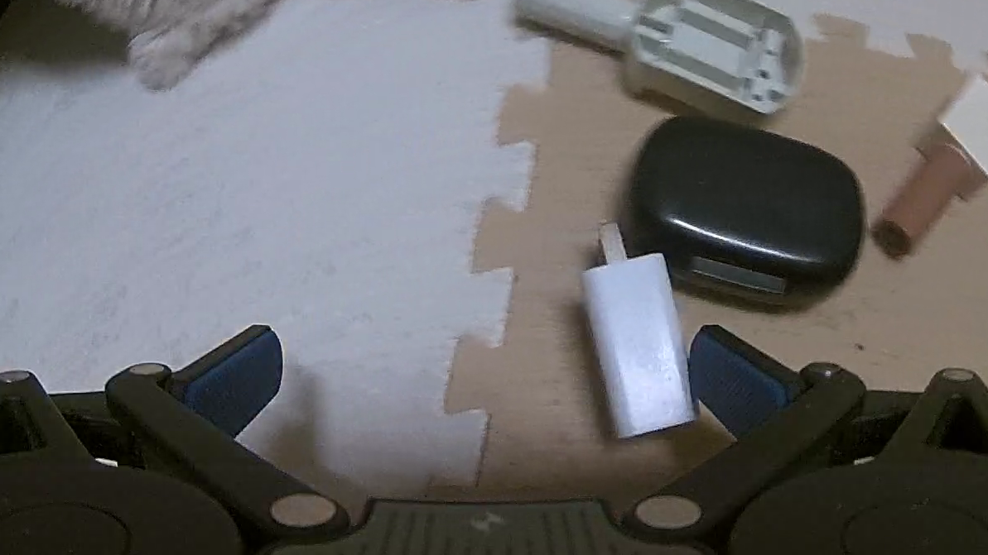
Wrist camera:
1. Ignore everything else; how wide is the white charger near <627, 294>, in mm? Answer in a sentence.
The breadth of the white charger near <627, 294> is about 23 mm.
